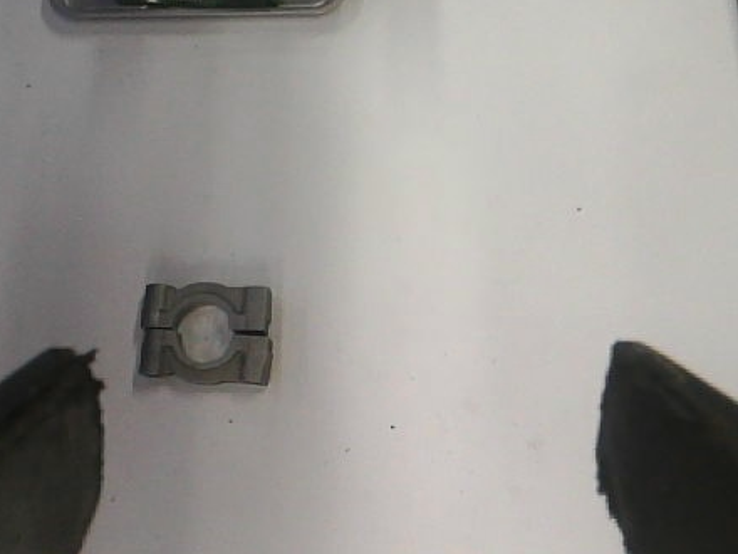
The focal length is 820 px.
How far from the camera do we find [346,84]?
373mm

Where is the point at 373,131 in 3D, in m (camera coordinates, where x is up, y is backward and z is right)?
(0.065, -0.367, 0.002)

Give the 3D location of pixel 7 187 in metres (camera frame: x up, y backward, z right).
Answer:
(0.040, -0.364, -0.162)

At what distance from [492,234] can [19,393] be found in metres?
0.28

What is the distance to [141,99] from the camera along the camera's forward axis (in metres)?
0.37

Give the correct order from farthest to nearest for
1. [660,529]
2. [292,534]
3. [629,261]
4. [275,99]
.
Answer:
[275,99] > [629,261] > [292,534] > [660,529]

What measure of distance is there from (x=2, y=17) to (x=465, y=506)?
1.008 feet

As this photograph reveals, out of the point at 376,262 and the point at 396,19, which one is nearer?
the point at 376,262

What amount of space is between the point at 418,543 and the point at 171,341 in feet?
0.41

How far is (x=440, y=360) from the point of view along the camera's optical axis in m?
0.34

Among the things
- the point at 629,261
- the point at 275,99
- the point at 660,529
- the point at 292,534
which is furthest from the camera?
the point at 275,99

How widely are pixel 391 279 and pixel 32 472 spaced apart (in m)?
0.26

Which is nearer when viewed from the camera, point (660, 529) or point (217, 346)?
point (660, 529)

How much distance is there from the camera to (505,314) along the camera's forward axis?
34.5cm

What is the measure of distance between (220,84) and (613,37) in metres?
0.18

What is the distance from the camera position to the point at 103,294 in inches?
13.79

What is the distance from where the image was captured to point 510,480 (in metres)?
0.33

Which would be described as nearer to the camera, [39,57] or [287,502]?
[287,502]

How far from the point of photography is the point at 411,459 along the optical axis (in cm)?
33.2

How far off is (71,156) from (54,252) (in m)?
0.04

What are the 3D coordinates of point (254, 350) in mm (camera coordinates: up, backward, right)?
(-29, -331, -46)

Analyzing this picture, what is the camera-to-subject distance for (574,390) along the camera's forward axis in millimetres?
337

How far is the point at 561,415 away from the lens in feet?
1.10
